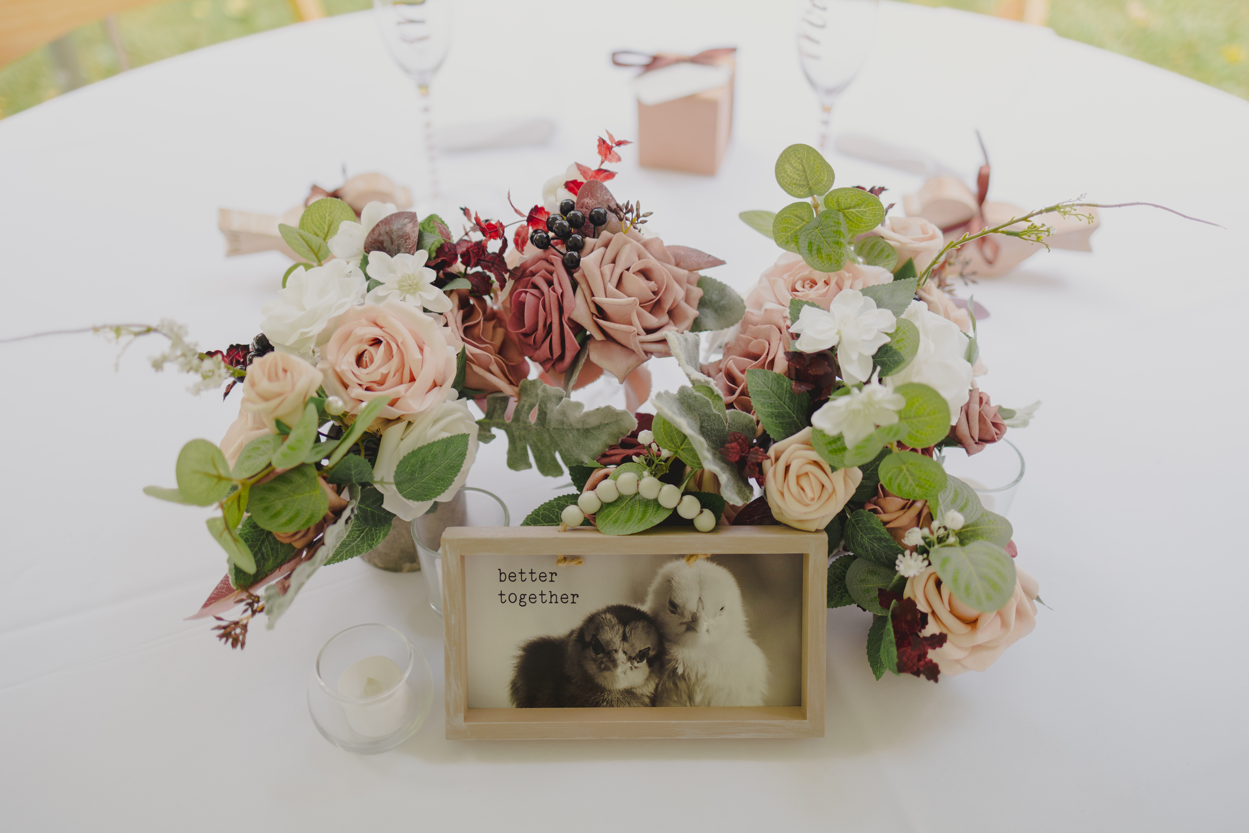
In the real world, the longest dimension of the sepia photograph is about 17 cm.
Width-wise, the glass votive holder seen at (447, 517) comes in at 6 cm.
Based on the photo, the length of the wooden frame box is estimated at 19 cm.
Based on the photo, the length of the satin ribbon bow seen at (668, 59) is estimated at 11 cm.
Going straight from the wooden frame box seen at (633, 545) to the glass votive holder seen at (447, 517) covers 13 cm.
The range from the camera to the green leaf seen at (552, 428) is 57 cm.
